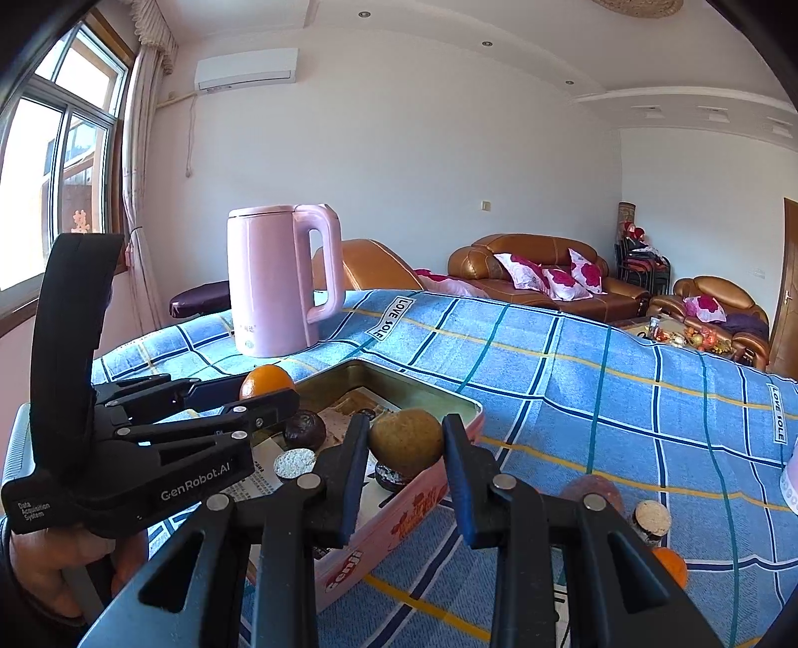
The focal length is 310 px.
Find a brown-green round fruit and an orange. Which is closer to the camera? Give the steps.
Brown-green round fruit: pixel (405, 439), depth ≈ 10.5 cm
Orange: pixel (267, 379), depth ≈ 17.6 cm
Depths: 10.5 < 17.6
Answer: brown-green round fruit
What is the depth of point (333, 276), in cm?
40.0
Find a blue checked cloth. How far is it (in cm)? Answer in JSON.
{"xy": [577, 397], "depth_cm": 28.9}
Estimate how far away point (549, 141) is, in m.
2.533
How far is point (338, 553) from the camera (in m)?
0.118
